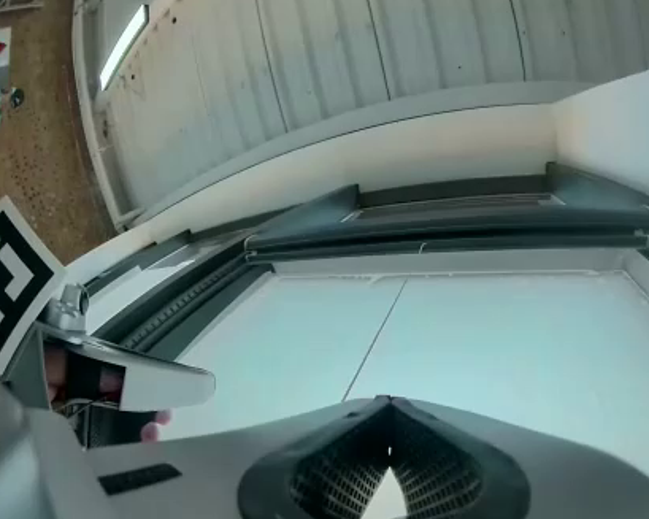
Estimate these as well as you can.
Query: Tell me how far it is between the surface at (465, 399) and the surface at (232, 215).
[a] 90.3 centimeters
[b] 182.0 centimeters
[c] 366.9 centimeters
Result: [b]
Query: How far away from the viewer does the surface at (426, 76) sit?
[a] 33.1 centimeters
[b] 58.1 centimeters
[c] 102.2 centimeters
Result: [c]
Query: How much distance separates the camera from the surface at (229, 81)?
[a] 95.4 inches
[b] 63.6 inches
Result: [b]
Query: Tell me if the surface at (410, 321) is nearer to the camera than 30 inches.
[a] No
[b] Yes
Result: [b]
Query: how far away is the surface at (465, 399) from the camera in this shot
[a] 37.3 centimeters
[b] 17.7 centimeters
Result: [b]
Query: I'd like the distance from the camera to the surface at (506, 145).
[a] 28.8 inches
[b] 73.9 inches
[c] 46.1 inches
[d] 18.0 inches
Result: [a]
